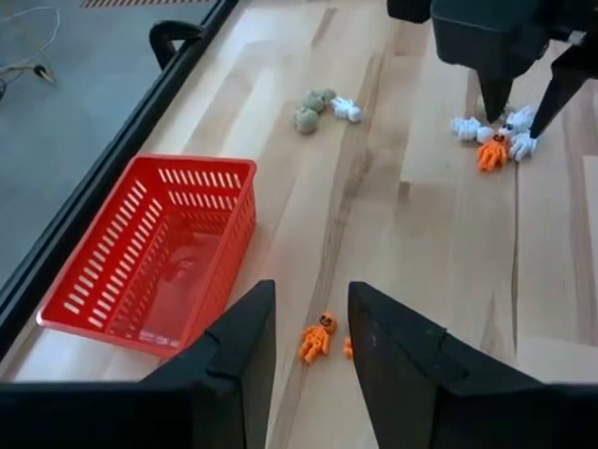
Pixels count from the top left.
1. Which one is farther, camera-wise: point (x=39, y=92) or point (x=380, y=427)?
point (x=39, y=92)
2. Which one is farther, camera-wise: point (x=72, y=80) or point (x=542, y=278)?
point (x=72, y=80)
3. Which one is farther, camera-wise: point (x=381, y=99) or point (x=106, y=139)?
point (x=106, y=139)
4. What's the camera depth reading for point (x=51, y=117)? (in m) Roughly is fine. Digits only.
2.0
5. Judging from the image, how far is point (x=542, y=278) from point (x=51, y=117)? (in m) Roughly is fine. Digits only.
2.4
6. How far apart are point (x=380, y=427) and point (x=39, y=92) in real space, point to point? (in m) Roughly is fine. Digits only.
2.7
7. Find the distance between point (x=106, y=139) and point (x=72, y=80). (in m) Roughly is fine. Digits only.
0.7
